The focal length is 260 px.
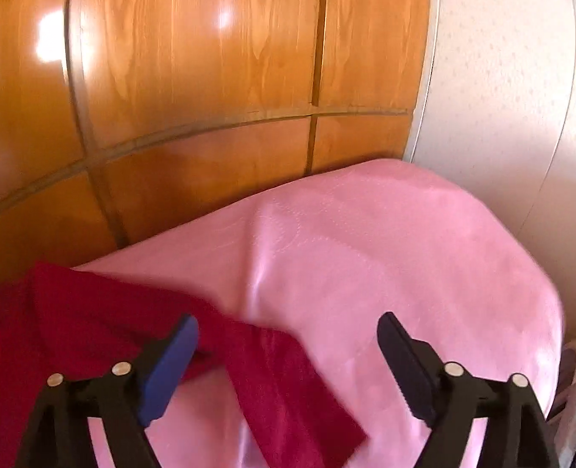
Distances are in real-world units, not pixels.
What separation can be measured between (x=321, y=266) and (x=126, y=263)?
28.4cm

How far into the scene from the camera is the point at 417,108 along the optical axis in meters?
0.682

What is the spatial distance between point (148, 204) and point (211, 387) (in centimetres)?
36.5

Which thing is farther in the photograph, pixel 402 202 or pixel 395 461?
pixel 402 202

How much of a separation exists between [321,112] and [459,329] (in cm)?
51.4

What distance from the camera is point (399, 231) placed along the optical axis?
402mm

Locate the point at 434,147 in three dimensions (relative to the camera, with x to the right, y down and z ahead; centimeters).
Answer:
(44.7, -27.0, 68.0)

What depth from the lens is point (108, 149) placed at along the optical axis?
0.346 meters

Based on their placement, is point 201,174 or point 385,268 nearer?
point 385,268

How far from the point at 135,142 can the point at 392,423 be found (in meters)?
0.524

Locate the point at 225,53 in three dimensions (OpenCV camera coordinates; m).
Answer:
(-0.106, -0.314, 0.366)

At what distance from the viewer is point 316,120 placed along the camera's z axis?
56.5cm

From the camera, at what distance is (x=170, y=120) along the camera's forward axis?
38.6 cm

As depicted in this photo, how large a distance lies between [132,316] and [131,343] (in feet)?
0.120

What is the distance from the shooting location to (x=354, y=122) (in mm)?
630

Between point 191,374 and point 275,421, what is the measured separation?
98 mm

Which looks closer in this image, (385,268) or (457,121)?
(385,268)

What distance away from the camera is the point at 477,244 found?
0.390 m

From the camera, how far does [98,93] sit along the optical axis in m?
0.282

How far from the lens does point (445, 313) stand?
0.925ft

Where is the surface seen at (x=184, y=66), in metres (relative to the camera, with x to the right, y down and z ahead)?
(-0.168, -0.278, 0.343)

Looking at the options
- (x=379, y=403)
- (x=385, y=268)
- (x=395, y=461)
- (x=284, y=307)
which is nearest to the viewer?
(x=395, y=461)

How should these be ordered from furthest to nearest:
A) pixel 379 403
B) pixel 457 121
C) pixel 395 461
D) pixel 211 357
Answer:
pixel 457 121 > pixel 211 357 > pixel 379 403 > pixel 395 461
